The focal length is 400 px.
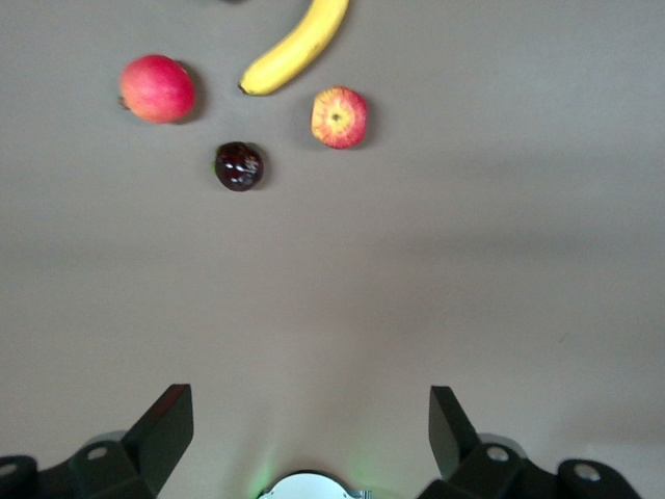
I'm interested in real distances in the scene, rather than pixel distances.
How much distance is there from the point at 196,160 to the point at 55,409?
0.50 meters

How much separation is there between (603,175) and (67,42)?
2.281 ft

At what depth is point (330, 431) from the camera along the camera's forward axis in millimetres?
661

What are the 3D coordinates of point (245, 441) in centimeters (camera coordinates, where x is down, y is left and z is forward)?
(31.6, 15.2, 67.5)

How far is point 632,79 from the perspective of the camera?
47.8 cm

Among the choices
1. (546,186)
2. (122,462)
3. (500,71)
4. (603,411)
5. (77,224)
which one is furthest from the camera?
(603,411)

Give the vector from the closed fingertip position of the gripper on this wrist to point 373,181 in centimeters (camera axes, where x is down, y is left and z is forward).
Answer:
(-15.8, -6.0, 36.7)

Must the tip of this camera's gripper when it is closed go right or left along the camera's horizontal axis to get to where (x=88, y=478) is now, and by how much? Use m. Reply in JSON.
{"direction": "left", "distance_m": 0.048}

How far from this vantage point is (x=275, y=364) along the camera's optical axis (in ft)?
2.05

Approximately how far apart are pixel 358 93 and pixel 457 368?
16.59 inches

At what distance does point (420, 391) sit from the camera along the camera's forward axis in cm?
62.8

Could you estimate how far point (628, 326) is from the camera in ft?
1.89

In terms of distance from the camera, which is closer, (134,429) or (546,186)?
(134,429)

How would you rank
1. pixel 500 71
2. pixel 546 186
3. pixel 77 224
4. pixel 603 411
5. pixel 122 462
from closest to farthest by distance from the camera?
pixel 122 462
pixel 500 71
pixel 546 186
pixel 77 224
pixel 603 411

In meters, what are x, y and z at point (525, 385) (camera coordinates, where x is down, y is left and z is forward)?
(0.202, -0.291, 0.615)

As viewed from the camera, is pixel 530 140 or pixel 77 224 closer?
pixel 530 140

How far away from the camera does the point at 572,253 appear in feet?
1.79

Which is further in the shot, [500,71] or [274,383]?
[274,383]

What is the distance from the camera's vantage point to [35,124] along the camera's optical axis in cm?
52.6

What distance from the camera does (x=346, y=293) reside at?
58.2 cm

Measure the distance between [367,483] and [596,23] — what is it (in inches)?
29.33

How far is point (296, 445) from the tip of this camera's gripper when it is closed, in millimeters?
574

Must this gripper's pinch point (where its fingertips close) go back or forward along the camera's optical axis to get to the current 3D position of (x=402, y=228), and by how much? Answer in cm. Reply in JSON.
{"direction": "forward", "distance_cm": 38.4}

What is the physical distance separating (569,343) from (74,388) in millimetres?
784

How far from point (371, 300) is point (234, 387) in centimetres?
26.5

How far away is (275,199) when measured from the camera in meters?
0.54

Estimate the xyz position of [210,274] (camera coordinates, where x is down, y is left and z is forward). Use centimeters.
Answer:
(3.0, 18.2, 58.3)
